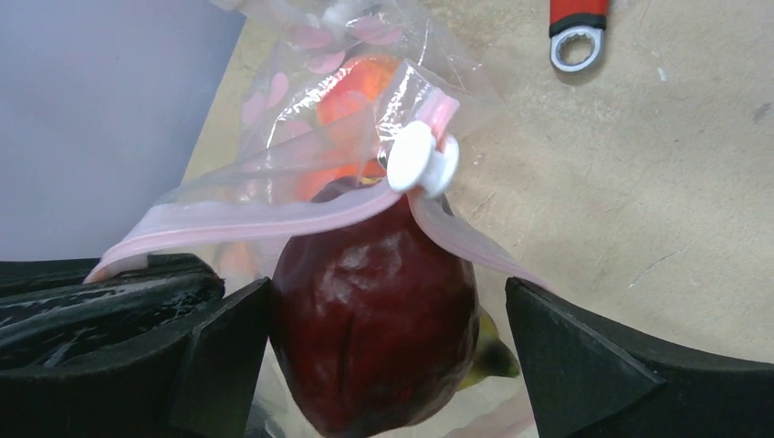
**3 centimetres of clearance, enough for the white slider @ 420,166? (Y/N)**
Y

